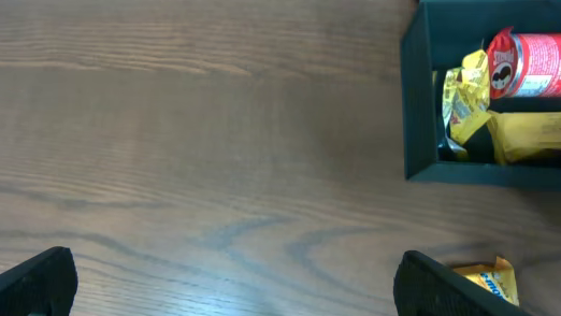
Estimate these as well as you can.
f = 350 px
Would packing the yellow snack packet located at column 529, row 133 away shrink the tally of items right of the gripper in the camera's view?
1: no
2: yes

2

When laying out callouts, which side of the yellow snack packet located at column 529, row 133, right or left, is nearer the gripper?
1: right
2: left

2

